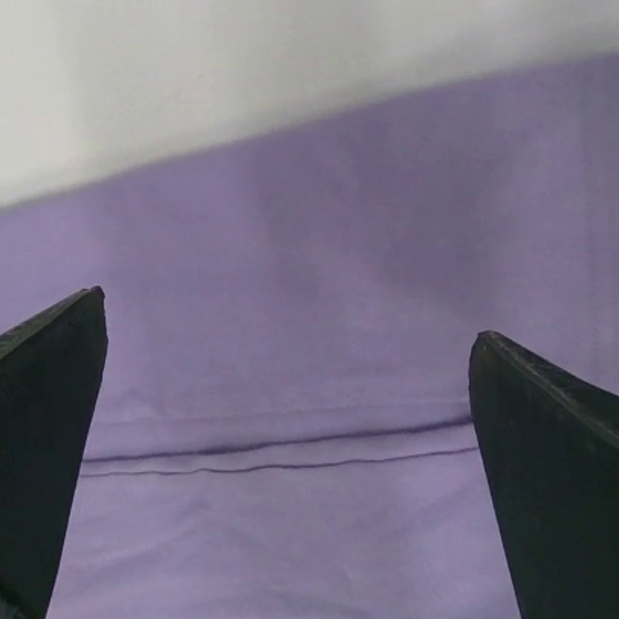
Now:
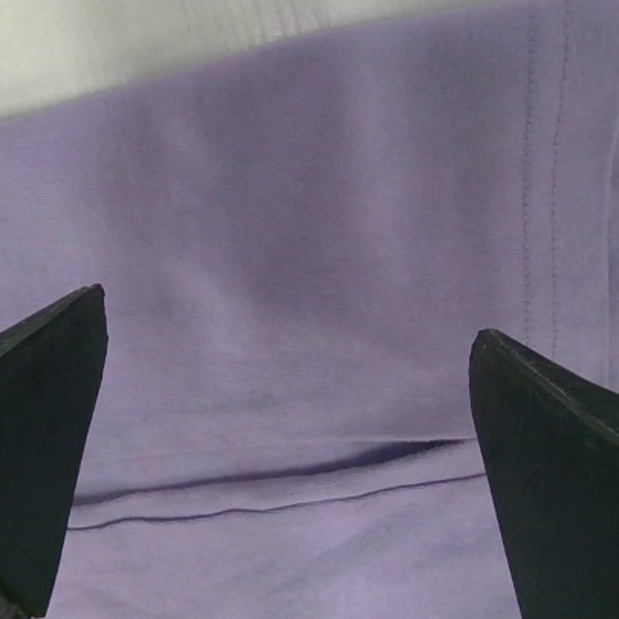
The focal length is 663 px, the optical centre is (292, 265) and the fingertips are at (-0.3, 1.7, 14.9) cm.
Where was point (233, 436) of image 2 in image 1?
[359, 396]
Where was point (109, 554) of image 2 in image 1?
[252, 496]
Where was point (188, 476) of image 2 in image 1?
[320, 430]
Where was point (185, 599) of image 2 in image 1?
[310, 543]
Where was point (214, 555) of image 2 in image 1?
[336, 502]
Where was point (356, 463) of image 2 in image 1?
[455, 422]
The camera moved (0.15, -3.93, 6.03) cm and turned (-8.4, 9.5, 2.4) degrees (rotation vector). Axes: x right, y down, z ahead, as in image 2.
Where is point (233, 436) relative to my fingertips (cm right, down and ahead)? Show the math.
In image 1: (359, 396)
Lens distortion: small
With the camera's turn undone = (359, 396) rotated by (8.4, -9.5, -2.4) degrees = (252, 296)
Parallax in y = 296 - 436 = -140 px
Pixels from centre = 296 - 265 = 31 px
Depth = (focal length · move down - pixels from centre · move ahead) / parallax = (663 · (-3.93) - 31 · 6.03) / (-140) = (-2605.59 - 186.93) / (-140) = -2792.52 / (-140) = 19.9 cm
Right of the camera = (x - centre x) · depth / focal length = (233 - 292) · 19.9 / 663 = -1.8 cm
Down from the camera = (y - centre y) · depth / focal length = (436 - 265) · 19.9 / 663 = 5.1 cm
From the fingertips = (right, down, depth) - fingertips = (-1.8, 5.1, 19.9) - (-0.3, 1.7, 14.9) = (-1.5, 3.4, 5.0) cm
Between the fingers? no
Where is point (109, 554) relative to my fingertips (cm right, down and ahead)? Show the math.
In image 1: (252, 496)
Lens distortion: small
With the camera's turn undone = (252, 496) rotated by (8.4, -9.5, -2.4) degrees = (151, 399)
Parallax in y = 399 - 554 = -155 px
Pixels from centre = 399 - 265 = 134 px
Depth = (focal length · move down - pixels from centre · move ahead) / parallax = (663 · (-3.93) - 134 · 6.03) / (-155) = (-2605.59 - 808.02) / (-155) = -3413.61 / (-155) = 22.0 cm
Right of the camera = (x - centre x) · depth / focal length = (109 - 292) · 22.0 / 663 = -6.1 cm
Down from the camera = (y - centre y) · depth / focal length = (554 - 265) · 22.0 / 663 = 9.6 cm
From the fingertips = (right, down, depth) - fingertips = (-6.1, 9.6, 22.0) - (-0.3, 1.7, 14.9) = (-5.8, 7.9, 7.1) cm
Between the fingers? no
